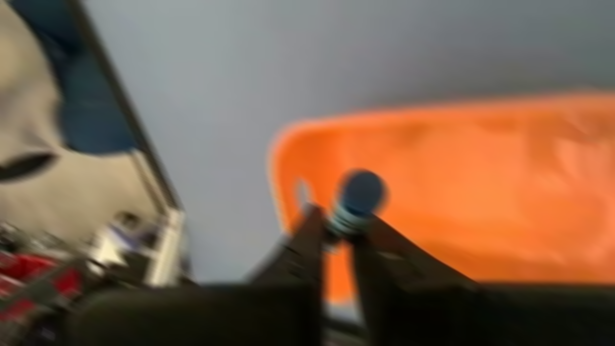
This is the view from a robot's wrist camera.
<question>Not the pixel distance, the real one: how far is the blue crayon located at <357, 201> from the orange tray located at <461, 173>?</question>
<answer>12.0 centimetres</answer>
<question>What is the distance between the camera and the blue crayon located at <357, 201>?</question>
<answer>6.7 centimetres</answer>
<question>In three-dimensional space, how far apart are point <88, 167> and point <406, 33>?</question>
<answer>185.8 centimetres</answer>
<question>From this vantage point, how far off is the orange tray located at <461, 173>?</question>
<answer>16.5 centimetres</answer>
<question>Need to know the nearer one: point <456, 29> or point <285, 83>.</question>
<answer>Point <456, 29></answer>
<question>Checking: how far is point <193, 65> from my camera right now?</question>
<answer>23.0 centimetres</answer>
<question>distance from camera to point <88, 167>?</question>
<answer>159.3 centimetres</answer>
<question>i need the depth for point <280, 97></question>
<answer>20.3 centimetres</answer>
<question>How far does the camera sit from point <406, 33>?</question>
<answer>15.0 centimetres</answer>
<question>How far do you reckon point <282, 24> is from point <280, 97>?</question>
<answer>4.4 centimetres</answer>
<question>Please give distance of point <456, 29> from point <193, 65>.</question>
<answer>17.7 centimetres</answer>
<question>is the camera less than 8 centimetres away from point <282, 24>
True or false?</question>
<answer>False</answer>
